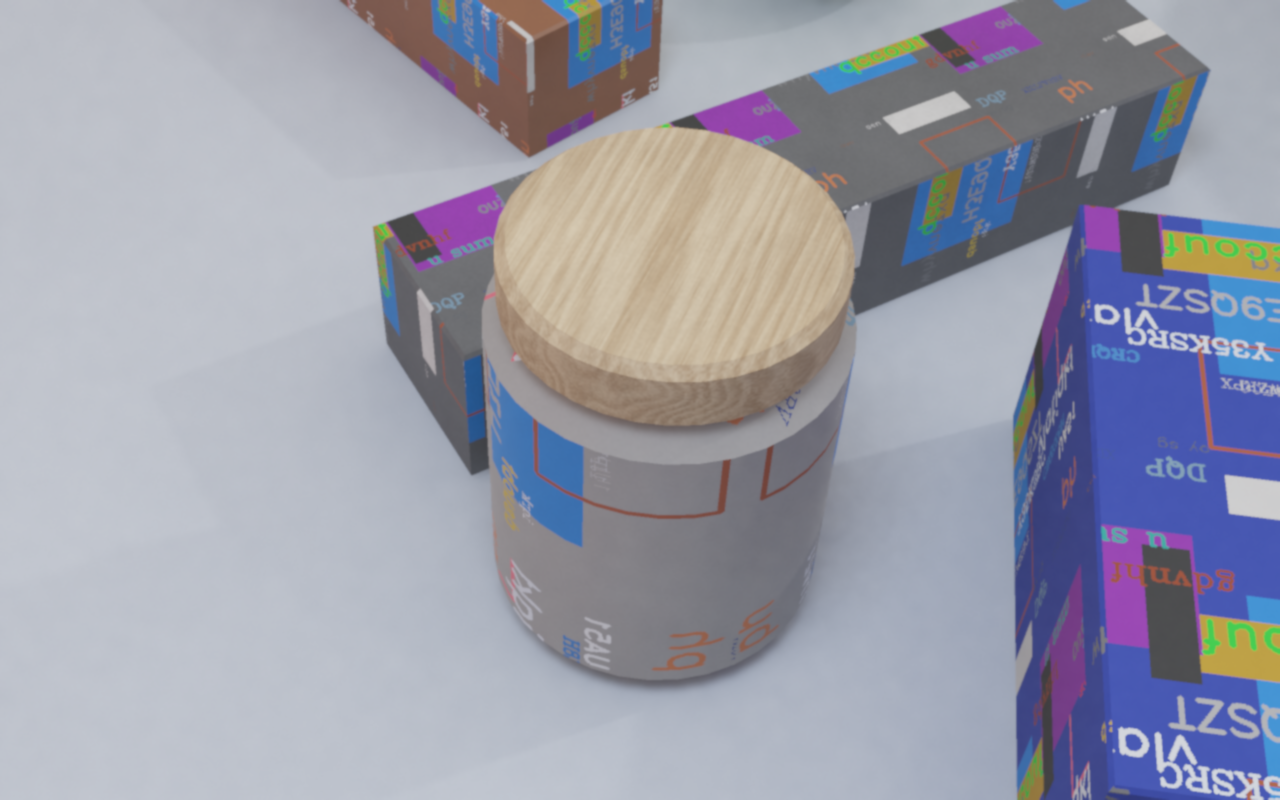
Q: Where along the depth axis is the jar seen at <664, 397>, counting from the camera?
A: roughly 274 mm
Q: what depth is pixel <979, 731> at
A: roughly 337 mm
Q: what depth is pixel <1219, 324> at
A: roughly 319 mm
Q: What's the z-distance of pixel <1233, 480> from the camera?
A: roughly 294 mm
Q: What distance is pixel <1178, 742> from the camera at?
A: roughly 260 mm
